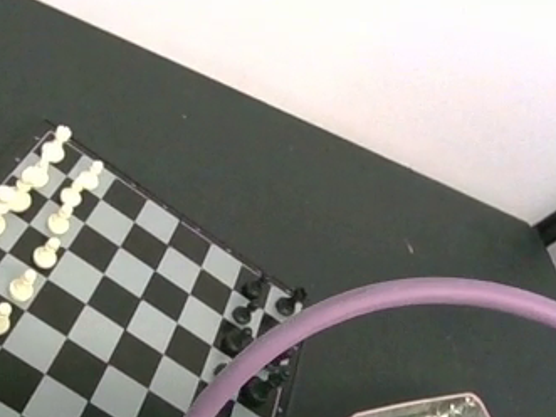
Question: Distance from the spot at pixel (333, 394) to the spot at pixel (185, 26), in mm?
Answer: 408

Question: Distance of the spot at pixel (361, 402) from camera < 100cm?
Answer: yep

